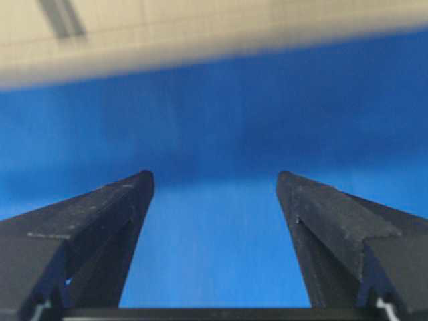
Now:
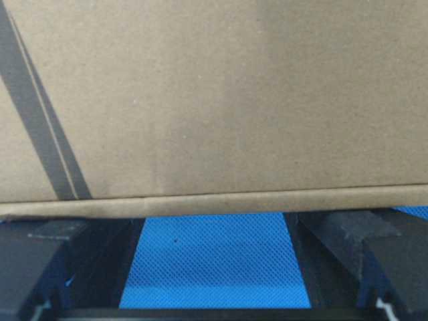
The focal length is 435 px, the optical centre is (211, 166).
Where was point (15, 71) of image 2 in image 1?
out of view
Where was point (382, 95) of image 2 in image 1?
out of view
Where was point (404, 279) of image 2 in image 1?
on the gripper
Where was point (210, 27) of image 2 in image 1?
out of view
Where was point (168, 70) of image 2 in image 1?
out of view
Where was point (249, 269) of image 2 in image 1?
[259, 167]
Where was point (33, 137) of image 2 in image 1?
out of view
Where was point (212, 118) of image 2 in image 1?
out of view
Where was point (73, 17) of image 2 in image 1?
out of view
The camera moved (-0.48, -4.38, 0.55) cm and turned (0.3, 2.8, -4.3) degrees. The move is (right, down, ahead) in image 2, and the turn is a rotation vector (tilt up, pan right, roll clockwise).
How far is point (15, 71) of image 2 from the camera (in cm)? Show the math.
Same point in image 1: out of view, so can't triangulate
Estimated depth ≈ 8.5 cm
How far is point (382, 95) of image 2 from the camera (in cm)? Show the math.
Same point in image 1: out of view, so can't triangulate
Estimated depth ≈ 8.7 cm
